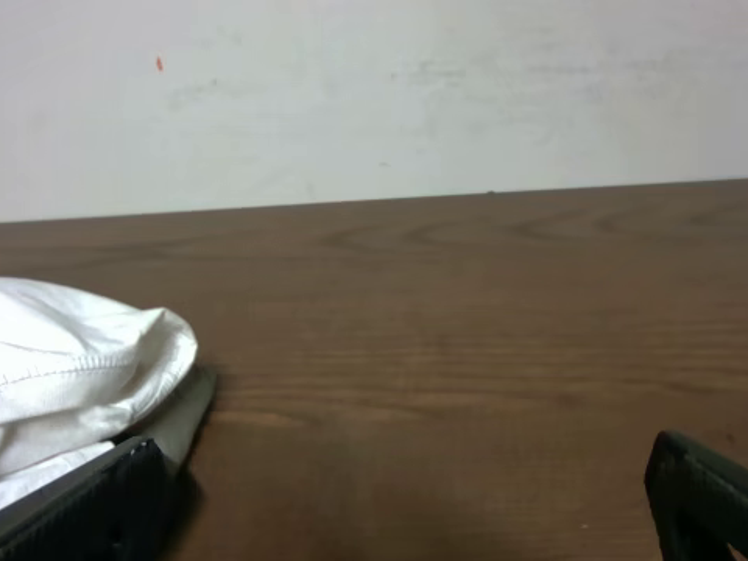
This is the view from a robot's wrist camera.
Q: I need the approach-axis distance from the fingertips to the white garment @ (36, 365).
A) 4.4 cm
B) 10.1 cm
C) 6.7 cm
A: B) 10.1 cm
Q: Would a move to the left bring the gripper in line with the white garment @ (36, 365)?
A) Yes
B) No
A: A) Yes
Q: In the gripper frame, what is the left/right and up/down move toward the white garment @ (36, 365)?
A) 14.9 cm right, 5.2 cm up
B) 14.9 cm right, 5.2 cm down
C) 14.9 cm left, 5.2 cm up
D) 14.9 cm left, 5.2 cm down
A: D) 14.9 cm left, 5.2 cm down
